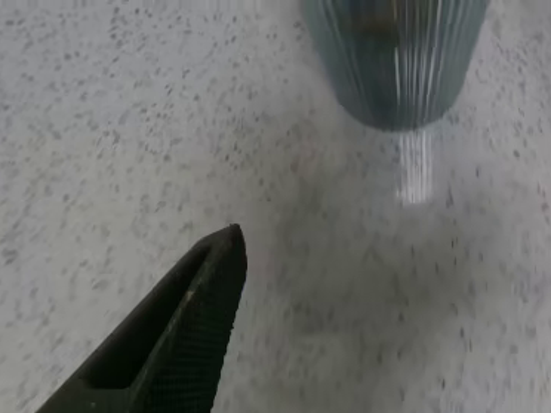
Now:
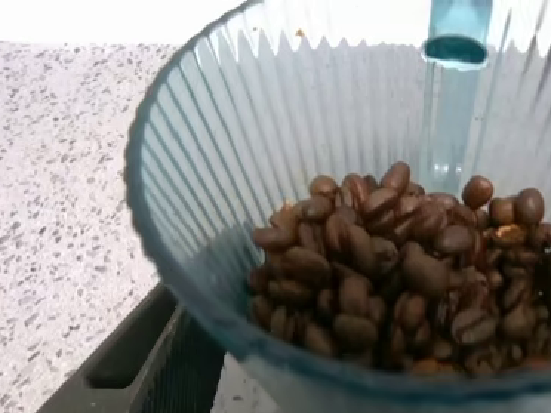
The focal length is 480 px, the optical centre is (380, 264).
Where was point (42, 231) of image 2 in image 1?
[137, 11]
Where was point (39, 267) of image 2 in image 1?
[147, 36]
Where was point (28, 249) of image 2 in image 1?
[134, 25]
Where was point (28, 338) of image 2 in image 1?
[161, 81]
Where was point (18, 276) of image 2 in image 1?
[136, 44]
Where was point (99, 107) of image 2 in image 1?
out of view
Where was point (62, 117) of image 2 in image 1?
out of view
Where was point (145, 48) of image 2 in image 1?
out of view
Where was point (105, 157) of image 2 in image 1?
out of view
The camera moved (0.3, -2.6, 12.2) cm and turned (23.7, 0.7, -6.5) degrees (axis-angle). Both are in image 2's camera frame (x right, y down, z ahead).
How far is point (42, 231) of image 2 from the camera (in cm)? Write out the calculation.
Same point in image 1: (137, 11)
Lens distortion: small
Corrected for the turn = (137, 11) rotated by (-23.7, -0.7, 6.5) degrees = (176, 206)
Shift in x = 176 - 42 = 134 px
Pixels from centre = 176 - 380 = -204 px
Depth = (focal length * move right - pixels from centre * move ahead) / shift = (480 * 0.3 - (-204) * 12.2) / 134 = (144 - (-2488.8)) / 134 = 2632.8 / 134 = 19.6 cm
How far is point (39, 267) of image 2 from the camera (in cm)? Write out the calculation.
Same point in image 1: (147, 36)
Lens distortion: small
Corrected for the turn = (147, 36) rotated by (-23.7, -0.7, 6.5) degrees = (179, 227)
Shift in x = 179 - 39 = 140 px
Pixels from centre = 179 - 380 = -201 px
Depth = (focal length * move right - pixels from centre * move ahead) / shift = (480 * 0.3 - (-201) * 12.2) / 140 = (144 - (-2452.2)) / 140 = 2596.2 / 140 = 18.5 cm
